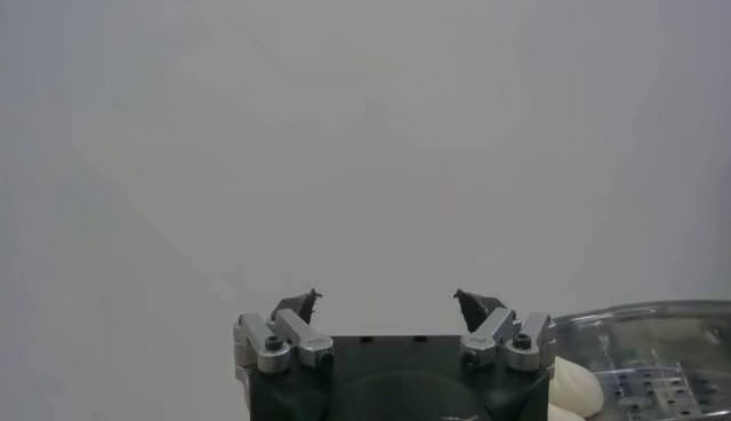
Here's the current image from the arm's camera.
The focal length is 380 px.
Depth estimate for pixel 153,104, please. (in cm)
52.2

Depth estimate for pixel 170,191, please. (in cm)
52.6

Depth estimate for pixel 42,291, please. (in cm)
52.0

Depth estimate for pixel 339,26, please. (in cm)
54.1

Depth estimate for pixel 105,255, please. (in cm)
52.4

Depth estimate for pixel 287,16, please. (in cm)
53.6

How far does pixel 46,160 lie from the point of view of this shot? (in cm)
51.2

